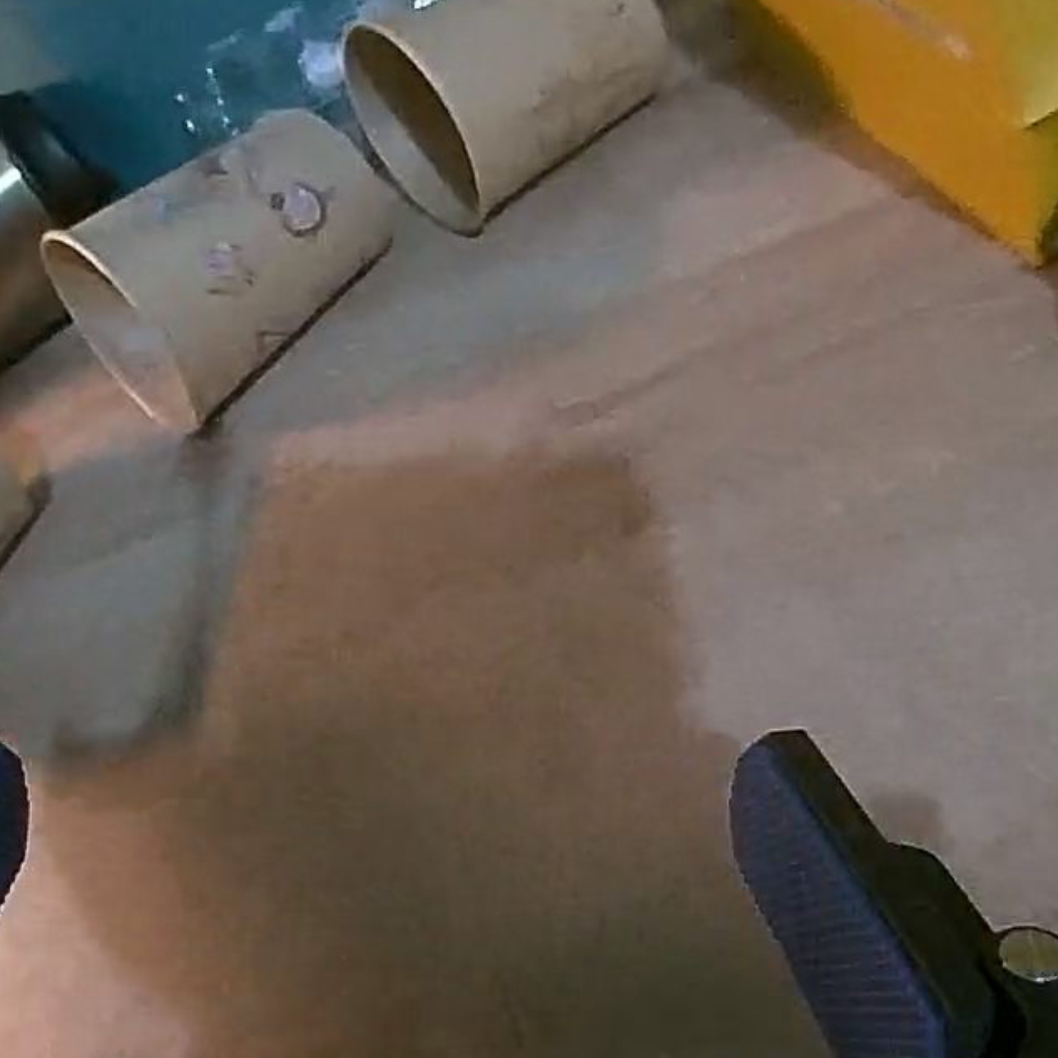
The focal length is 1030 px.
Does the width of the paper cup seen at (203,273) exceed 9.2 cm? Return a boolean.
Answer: false
